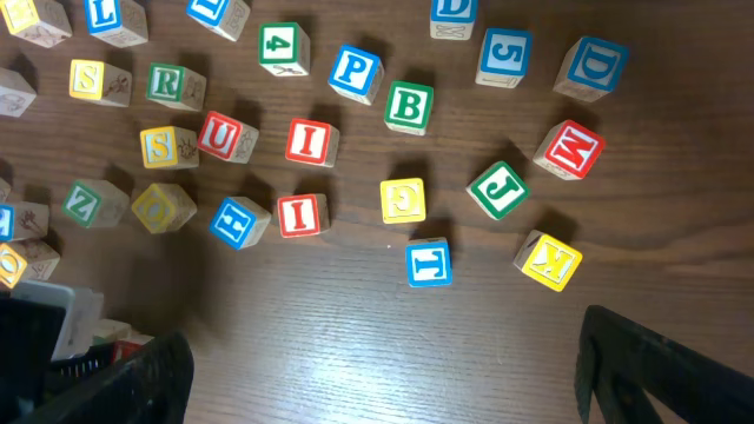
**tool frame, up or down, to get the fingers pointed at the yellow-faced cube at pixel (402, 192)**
Down

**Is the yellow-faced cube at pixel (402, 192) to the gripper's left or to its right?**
Right

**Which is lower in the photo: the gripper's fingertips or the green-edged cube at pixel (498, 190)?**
The gripper's fingertips

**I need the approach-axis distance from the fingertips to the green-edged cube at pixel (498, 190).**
About 17.1 cm

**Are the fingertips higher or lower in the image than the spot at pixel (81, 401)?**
Higher

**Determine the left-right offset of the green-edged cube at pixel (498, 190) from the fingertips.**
8.4 cm right

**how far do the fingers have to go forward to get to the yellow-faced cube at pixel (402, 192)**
About 17.9 cm

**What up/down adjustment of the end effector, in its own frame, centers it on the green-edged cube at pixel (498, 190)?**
2.4 cm down

